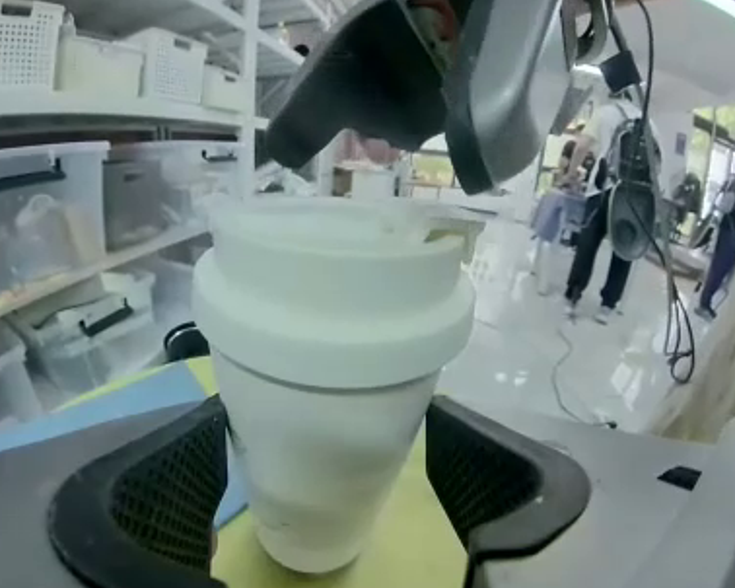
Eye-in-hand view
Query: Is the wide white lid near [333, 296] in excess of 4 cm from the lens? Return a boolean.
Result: true
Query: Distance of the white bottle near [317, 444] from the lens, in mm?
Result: 82
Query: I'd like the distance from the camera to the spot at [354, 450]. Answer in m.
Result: 0.086
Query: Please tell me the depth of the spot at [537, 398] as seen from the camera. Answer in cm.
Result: 141.2
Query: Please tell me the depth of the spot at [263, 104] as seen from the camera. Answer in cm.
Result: 186.1
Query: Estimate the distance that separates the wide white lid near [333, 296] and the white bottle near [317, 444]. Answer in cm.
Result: 4.7
